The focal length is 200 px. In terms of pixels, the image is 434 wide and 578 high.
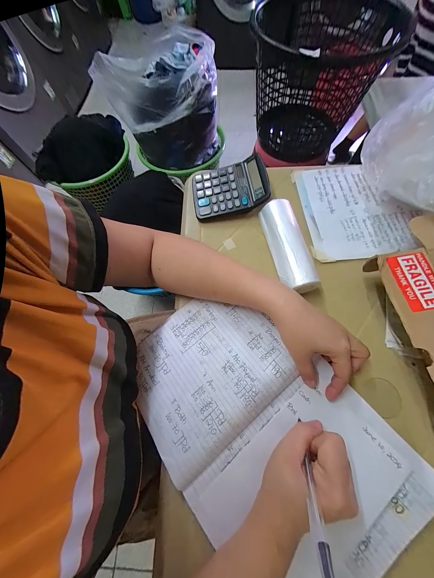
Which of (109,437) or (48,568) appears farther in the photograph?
(109,437)

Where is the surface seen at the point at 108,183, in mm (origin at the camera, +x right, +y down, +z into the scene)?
(-552, -538, 1024)

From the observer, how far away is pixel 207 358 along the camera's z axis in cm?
29.5

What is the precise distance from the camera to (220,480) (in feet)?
0.806

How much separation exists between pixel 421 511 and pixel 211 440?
0.242m

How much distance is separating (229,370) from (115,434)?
14.9 centimetres

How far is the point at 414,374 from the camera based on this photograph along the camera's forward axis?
284 millimetres

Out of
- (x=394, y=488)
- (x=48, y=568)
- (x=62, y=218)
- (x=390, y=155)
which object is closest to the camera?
(x=48, y=568)

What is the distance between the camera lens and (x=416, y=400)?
273mm

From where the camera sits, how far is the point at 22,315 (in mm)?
171

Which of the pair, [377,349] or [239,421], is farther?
[377,349]

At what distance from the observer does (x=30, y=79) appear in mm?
1226

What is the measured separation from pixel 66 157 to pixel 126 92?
1.754 feet

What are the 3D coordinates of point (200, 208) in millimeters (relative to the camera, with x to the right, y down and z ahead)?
(-32, -158, 392)

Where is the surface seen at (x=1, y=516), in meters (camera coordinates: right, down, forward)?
(-0.141, 0.148, 0.131)

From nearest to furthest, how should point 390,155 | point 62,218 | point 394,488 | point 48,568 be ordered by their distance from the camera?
1. point 48,568
2. point 62,218
3. point 394,488
4. point 390,155

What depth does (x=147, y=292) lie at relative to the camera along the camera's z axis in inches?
29.44

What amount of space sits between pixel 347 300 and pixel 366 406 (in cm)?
15.0

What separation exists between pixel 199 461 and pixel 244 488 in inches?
2.47

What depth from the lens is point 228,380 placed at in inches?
10.90

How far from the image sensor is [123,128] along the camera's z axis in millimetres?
1088

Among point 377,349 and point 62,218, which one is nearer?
point 62,218

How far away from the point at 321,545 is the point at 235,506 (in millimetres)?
129
